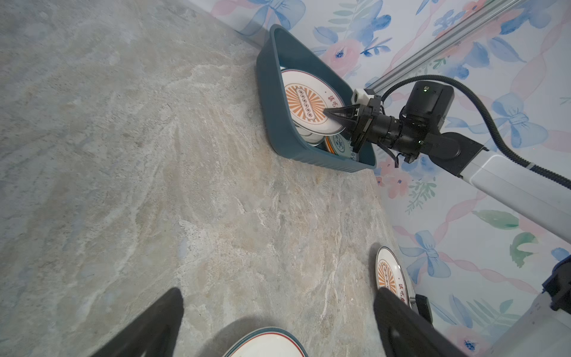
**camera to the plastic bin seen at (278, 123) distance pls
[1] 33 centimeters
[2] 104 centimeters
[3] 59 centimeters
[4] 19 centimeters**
[1] 33 centimeters

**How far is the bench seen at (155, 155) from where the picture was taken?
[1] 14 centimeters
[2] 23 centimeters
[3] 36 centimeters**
[2] 23 centimeters

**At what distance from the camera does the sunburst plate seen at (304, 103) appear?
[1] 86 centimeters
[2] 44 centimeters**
[2] 44 centimeters

